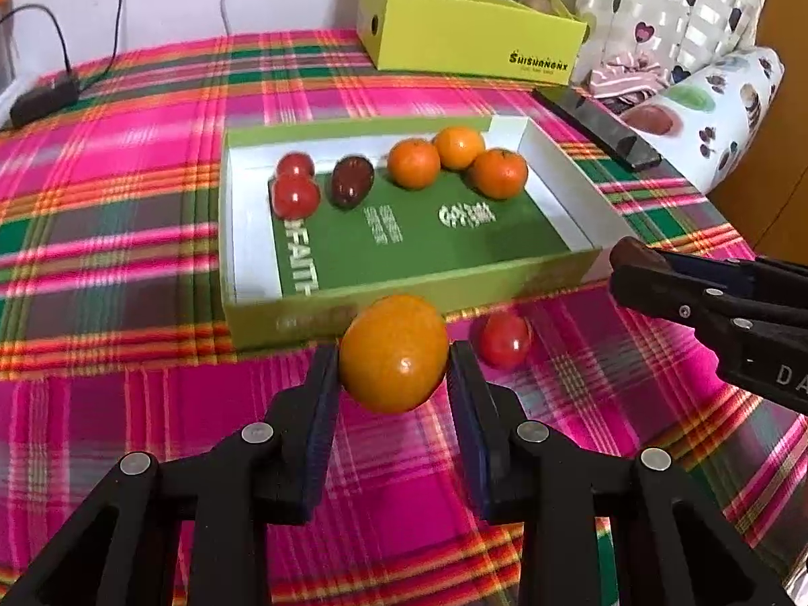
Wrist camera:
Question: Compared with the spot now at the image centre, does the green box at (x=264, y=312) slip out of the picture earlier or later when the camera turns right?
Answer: Earlier

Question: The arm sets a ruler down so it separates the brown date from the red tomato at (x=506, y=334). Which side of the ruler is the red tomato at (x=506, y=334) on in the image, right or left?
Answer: Right

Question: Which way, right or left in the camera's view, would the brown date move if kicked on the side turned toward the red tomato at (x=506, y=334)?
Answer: Left

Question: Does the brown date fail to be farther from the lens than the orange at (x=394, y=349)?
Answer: No

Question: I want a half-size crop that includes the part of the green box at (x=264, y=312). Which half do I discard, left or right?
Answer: Right

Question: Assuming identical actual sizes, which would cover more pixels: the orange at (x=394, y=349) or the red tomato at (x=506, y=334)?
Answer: The orange

